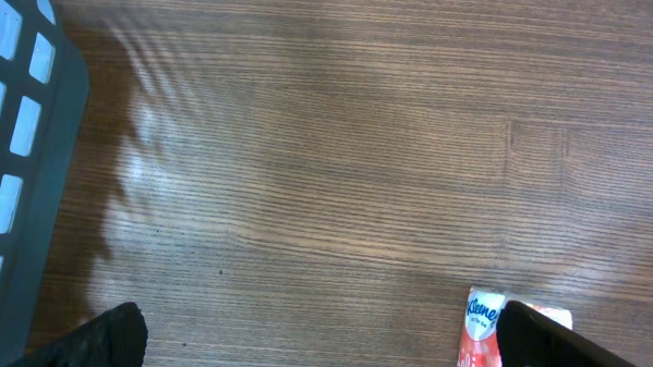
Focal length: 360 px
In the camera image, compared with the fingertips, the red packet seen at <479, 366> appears lower.
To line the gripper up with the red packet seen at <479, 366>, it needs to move 7.8 cm to the right.
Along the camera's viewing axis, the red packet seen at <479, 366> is 17.5 cm out.
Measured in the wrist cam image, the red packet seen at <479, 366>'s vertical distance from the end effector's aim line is 8.0 cm down.
